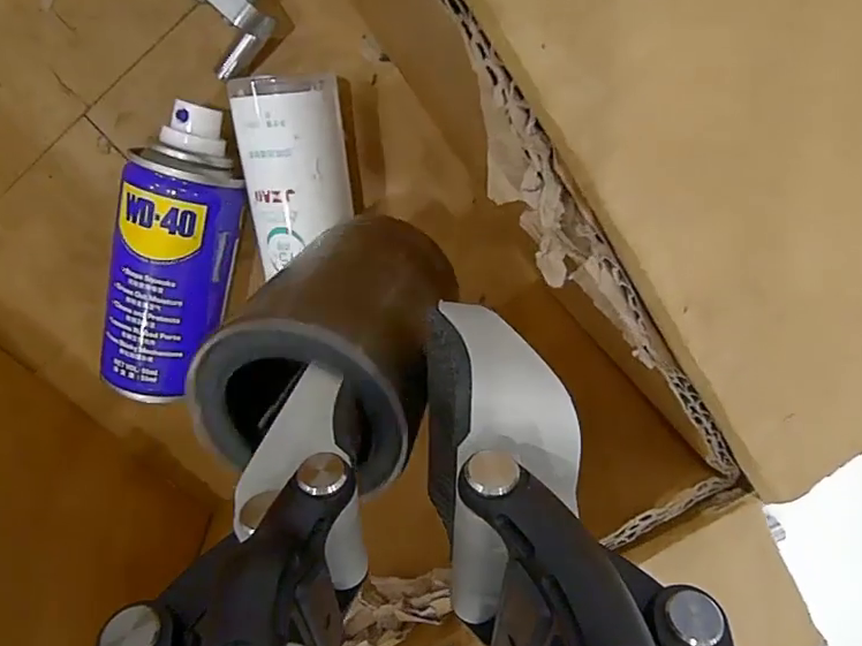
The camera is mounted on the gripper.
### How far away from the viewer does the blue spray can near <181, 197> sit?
7.6 in

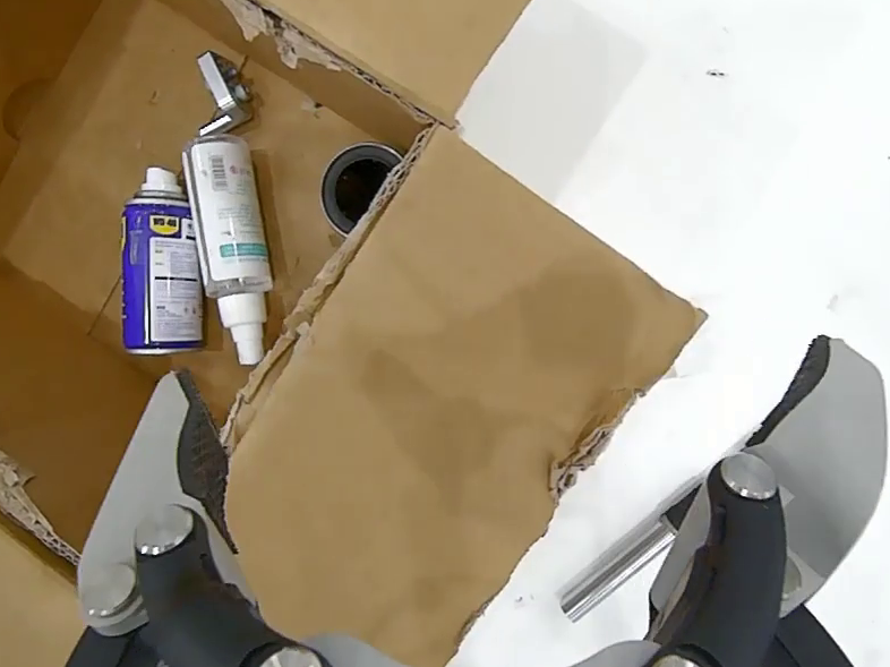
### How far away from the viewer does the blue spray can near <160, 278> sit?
12.6 in

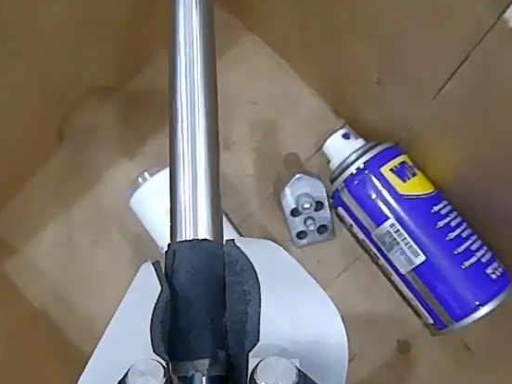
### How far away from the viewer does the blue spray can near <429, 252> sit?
8.1 in

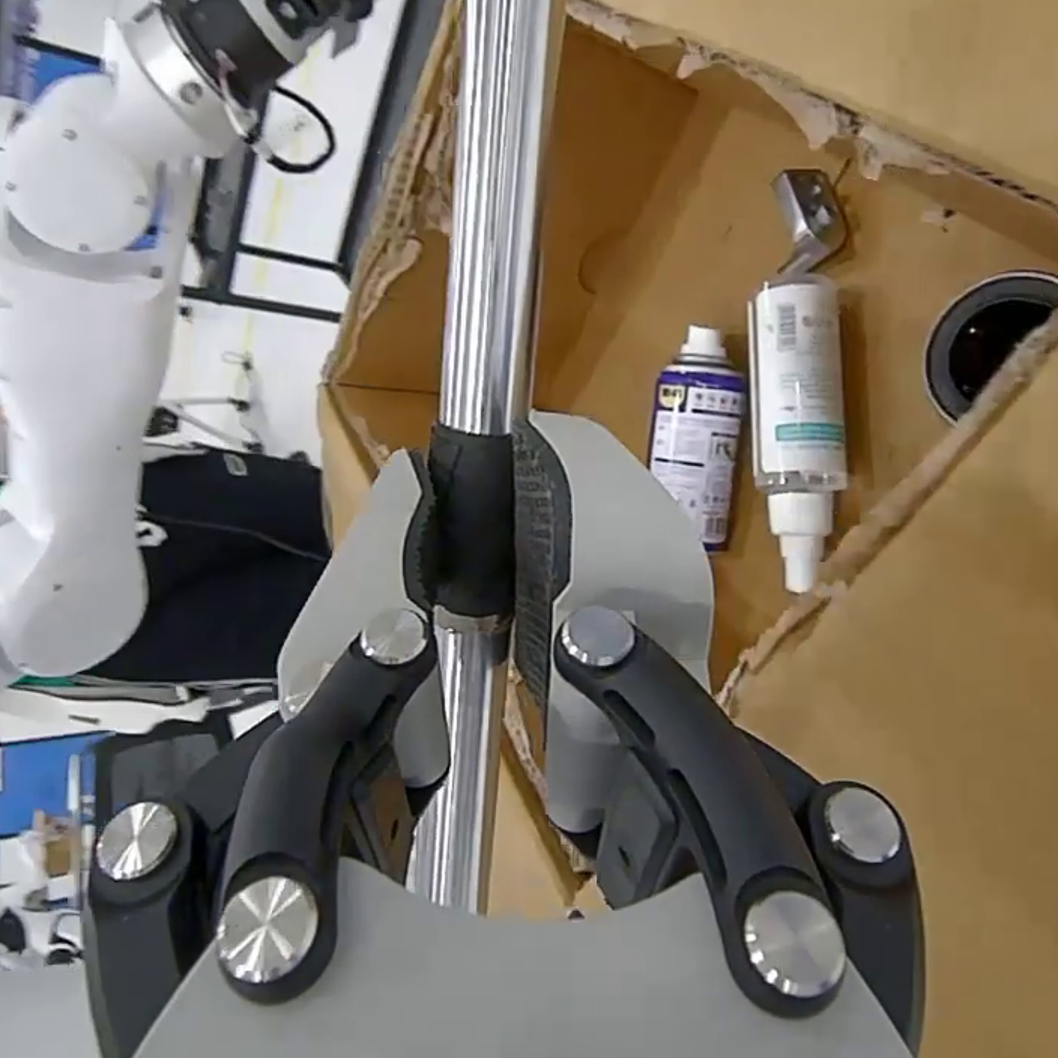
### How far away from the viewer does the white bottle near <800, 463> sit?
12.3 in

